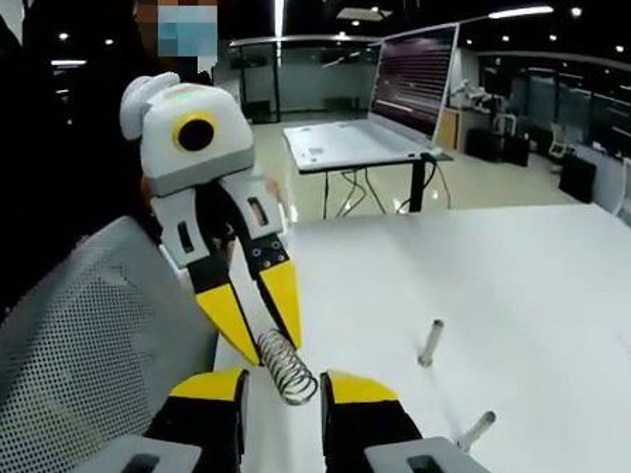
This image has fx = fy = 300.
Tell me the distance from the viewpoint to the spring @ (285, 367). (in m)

0.127

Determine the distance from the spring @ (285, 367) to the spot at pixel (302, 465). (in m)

0.145

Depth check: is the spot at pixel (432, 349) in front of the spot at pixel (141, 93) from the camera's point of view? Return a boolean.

false

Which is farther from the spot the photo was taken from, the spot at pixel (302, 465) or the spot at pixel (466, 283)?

spot at pixel (466, 283)

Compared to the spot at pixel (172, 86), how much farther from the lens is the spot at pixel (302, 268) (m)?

0.284

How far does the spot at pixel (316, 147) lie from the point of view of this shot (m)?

0.554

